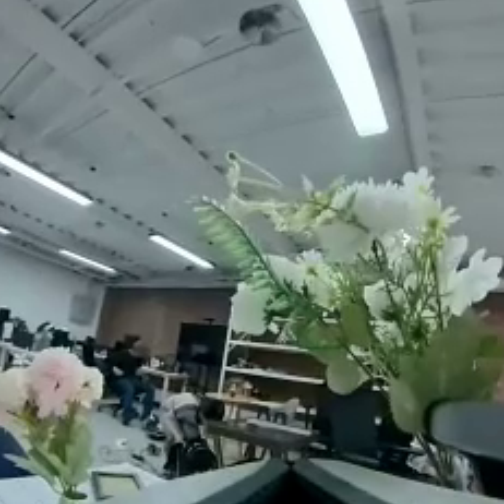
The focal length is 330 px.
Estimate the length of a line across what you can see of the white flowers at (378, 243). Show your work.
True size ≈ 16.9 cm
Edges: (313, 356), (422, 169)
Size in pixels = sqrt((422 - 313)^2 + (356 - 169)^2) = 216 px
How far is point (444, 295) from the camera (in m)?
0.229
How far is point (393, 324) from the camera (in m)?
0.236
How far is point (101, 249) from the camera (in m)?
5.063
